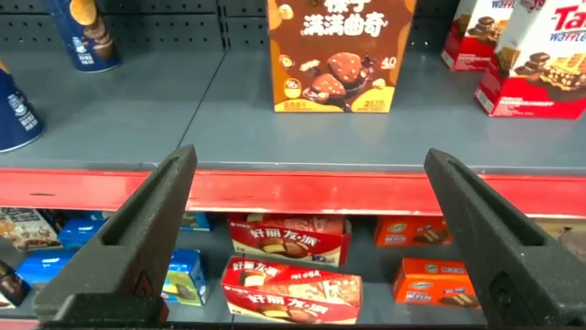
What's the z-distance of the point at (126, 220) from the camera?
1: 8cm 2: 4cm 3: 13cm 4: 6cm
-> 1
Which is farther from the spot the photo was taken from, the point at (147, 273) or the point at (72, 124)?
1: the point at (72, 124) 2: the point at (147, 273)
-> 1
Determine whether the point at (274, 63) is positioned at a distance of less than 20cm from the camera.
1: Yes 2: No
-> 2
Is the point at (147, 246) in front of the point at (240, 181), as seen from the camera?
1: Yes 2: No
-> 1
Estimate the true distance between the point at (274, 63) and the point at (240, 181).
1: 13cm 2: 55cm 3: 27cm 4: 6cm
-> 1
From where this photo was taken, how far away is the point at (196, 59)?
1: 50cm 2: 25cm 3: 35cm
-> 1
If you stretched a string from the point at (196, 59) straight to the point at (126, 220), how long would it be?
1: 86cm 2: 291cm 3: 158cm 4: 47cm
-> 4
